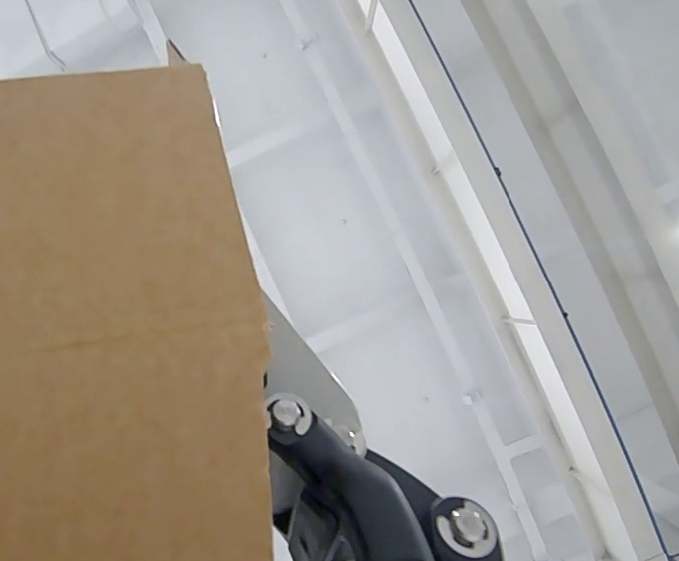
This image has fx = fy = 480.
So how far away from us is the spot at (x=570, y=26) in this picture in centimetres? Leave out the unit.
481

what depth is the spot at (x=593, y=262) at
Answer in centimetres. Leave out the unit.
492

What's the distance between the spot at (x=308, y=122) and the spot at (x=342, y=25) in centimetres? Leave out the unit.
111

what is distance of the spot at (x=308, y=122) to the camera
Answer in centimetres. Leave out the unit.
556

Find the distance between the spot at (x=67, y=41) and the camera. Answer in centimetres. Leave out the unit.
545

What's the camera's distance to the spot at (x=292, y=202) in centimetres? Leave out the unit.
563

